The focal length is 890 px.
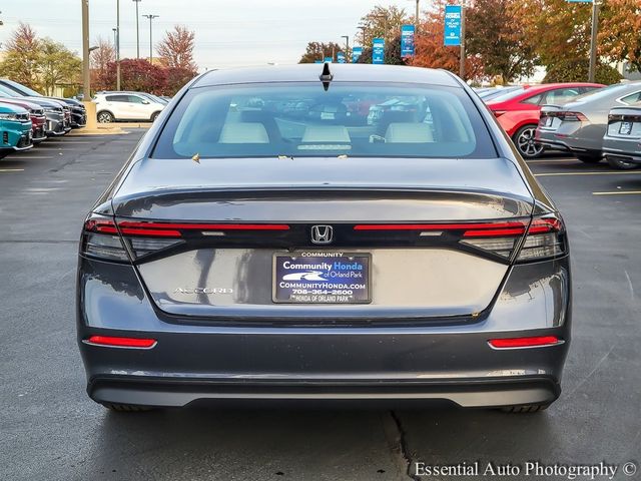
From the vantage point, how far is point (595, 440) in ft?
12.6

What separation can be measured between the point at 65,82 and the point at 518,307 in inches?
3144

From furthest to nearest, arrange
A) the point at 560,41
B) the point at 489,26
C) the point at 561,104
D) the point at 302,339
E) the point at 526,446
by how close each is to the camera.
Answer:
1. the point at 489,26
2. the point at 560,41
3. the point at 561,104
4. the point at 526,446
5. the point at 302,339

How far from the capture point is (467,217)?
313 centimetres

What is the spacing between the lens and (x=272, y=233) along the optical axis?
312 centimetres

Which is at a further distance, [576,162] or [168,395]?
[576,162]

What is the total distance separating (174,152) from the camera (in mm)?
3793

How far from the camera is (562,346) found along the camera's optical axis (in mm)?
3277

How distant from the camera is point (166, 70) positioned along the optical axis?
7694 centimetres

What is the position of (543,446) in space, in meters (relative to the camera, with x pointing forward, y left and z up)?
(3.77, -0.94, -0.87)

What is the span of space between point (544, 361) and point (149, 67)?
72352 millimetres

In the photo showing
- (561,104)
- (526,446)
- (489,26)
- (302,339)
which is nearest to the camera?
(302,339)

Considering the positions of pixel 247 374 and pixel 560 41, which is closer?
pixel 247 374

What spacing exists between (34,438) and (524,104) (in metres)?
15.5

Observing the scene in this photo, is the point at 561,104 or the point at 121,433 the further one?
the point at 561,104

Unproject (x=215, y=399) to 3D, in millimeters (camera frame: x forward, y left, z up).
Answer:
(3199, 376, -570)

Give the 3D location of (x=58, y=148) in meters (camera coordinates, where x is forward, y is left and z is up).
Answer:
(21.98, 6.47, 2.26)

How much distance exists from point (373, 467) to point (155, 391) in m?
0.95

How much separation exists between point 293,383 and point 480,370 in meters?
0.66

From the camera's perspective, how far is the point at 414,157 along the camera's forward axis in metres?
3.65

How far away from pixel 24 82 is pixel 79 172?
57246 mm

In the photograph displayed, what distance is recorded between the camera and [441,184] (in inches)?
127

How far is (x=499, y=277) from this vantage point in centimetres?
318
